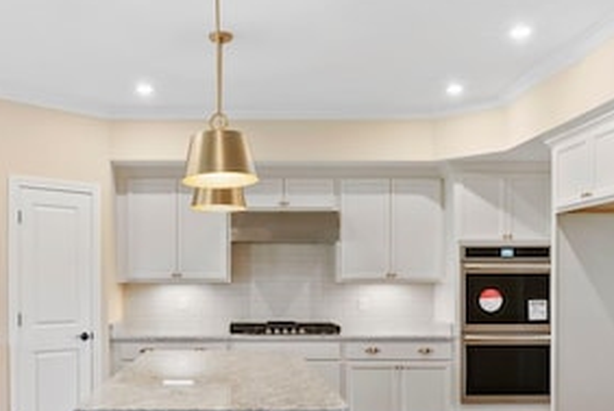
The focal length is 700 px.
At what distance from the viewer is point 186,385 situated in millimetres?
2732

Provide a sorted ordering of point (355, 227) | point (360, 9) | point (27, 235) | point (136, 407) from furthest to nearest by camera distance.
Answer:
point (355, 227), point (27, 235), point (360, 9), point (136, 407)

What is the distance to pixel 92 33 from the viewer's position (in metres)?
3.87

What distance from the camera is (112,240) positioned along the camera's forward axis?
5557 millimetres

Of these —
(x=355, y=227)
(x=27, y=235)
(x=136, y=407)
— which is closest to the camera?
(x=136, y=407)

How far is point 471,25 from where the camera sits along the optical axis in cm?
394

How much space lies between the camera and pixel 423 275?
595cm

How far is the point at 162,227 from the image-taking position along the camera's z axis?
575 centimetres

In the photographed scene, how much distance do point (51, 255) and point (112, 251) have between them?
2.23ft

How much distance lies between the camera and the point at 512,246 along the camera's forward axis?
5.79m

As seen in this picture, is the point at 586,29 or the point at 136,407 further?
the point at 586,29

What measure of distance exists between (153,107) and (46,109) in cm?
81

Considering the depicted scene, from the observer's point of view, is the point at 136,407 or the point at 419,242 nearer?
the point at 136,407

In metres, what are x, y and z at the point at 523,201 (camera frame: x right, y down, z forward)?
(1.71, -0.01, 5.87)

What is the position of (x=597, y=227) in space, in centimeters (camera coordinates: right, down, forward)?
(184, 16, 472)

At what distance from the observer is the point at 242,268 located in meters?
6.10

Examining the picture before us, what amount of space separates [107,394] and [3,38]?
7.71 feet

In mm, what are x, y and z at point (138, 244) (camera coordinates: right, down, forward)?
(-1406, 330, 5721)

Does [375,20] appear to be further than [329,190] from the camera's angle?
No

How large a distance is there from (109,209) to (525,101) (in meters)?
3.14

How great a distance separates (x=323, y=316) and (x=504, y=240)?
1612 mm

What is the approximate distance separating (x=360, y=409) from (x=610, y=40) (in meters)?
3.16

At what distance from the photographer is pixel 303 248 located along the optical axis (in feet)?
20.2
